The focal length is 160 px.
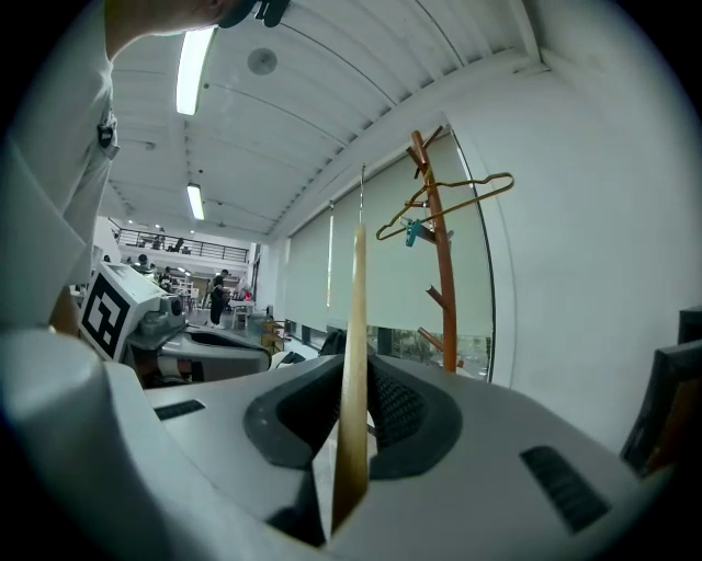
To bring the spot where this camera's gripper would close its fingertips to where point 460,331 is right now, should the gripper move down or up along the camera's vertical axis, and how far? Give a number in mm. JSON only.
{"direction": "down", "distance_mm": 317}

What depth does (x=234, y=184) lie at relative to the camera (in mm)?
2224

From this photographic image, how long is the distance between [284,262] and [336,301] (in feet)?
7.228

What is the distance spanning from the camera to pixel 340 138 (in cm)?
161.3

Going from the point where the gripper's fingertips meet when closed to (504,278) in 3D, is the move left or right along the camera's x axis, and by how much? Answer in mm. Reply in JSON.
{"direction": "right", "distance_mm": 737}

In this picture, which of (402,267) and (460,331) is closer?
(460,331)

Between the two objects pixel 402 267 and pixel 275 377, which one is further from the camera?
pixel 402 267

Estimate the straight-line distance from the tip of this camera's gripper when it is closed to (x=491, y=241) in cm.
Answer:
96.8

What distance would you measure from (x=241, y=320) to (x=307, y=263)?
2.864 m

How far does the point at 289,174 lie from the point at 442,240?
8.614ft

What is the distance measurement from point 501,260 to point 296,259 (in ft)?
10.497

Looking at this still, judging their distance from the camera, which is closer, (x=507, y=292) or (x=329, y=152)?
(x=507, y=292)

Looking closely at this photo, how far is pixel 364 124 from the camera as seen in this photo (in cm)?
141.6

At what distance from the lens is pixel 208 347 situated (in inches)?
4.36

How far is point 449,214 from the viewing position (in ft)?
3.590

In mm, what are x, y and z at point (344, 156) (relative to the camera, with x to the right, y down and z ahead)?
(-131, -1455, 1757)

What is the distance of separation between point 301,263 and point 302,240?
1.564 feet

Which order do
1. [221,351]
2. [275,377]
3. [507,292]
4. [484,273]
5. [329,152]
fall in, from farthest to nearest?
[329,152]
[484,273]
[507,292]
[221,351]
[275,377]

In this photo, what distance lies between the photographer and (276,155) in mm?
1787

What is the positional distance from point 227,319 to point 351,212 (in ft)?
14.651

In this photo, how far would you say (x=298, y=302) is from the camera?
2891 mm

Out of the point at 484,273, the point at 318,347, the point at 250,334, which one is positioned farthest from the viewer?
the point at 250,334

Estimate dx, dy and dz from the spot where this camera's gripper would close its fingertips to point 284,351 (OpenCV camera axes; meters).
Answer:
(-1.249, 1.286, 2.540)

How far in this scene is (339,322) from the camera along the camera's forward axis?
6.380 feet

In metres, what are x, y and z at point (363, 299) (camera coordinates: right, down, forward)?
(0.006, 0.018, 0.120)

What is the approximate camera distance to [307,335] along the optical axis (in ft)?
9.079

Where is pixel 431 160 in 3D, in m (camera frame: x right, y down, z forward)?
(0.674, -1.025, 1.223)
